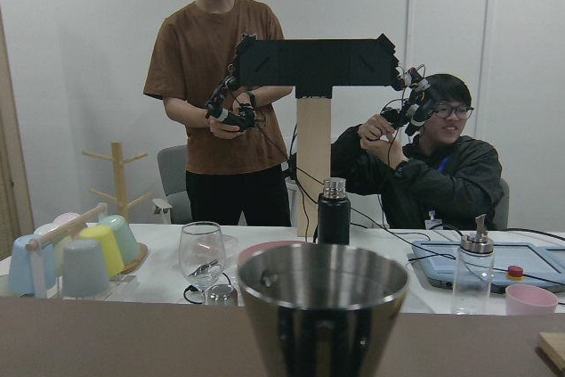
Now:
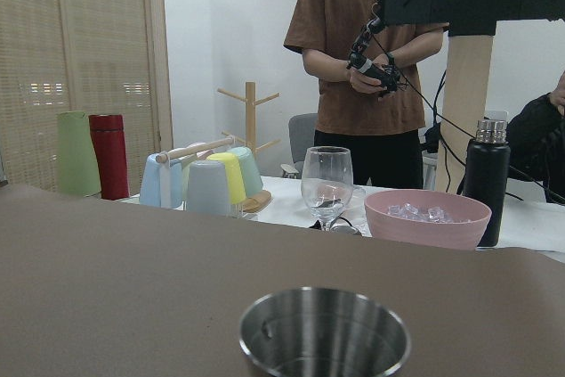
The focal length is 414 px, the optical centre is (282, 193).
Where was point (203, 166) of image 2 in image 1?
[77, 249]
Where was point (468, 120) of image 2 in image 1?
[317, 170]
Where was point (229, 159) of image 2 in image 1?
[103, 234]
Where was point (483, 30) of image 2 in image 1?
[322, 94]
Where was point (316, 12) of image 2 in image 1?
[176, 61]
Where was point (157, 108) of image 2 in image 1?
[7, 151]
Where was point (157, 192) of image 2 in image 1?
[30, 277]
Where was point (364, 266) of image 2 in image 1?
[239, 340]
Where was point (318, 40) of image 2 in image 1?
[177, 89]
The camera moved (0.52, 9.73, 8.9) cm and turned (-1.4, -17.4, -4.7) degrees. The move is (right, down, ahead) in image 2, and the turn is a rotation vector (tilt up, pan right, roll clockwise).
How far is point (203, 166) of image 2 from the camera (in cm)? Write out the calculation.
Same point in image 1: (77, 249)
Lens distortion: small
Without the rotation = (77, 249) rotated by (1.4, 17.4, 4.7) degrees = (214, 223)
Shift in y = 223 - 166 = 57 px
Pixels from centre = 223 - 193 = 30 px
Depth = (focal length * move down - pixels from centre * move ahead) / shift = (414 * 9.73 - 30 * 8.9) / 57 = (4028.22 - 267) / 57 = 3761.22 / 57 = 66.0 cm
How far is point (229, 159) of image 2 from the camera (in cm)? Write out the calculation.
Same point in image 1: (103, 234)
Lens distortion: small
Without the rotation = (103, 234) rotated by (1.4, 17.4, 4.7) degrees = (237, 212)
Shift in y = 212 - 159 = 53 px
Pixels from centre = 212 - 193 = 19 px
Depth = (focal length * move down - pixels from centre * move ahead) / shift = (414 * 9.73 - 19 * 8.9) / 53 = (4028.22 - 169.1) / 53 = 3859.12 / 53 = 72.8 cm
